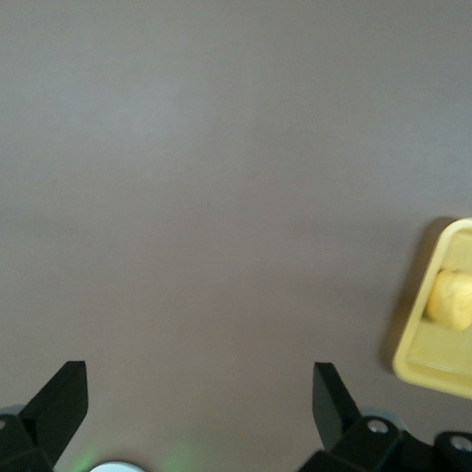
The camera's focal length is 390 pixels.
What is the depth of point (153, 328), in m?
0.65
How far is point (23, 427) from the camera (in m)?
0.10
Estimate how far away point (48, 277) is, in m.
0.65
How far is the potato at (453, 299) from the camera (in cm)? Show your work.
Real size: about 8.4 cm
Edge pixels: (445, 326), (463, 272)
Size in pixels = sqrt((463 - 445)^2 + (326 - 272)^2) = 57 px
Distance = focal length * real size / size in pixels = 390 * 8.4 / 57 = 57.5 cm
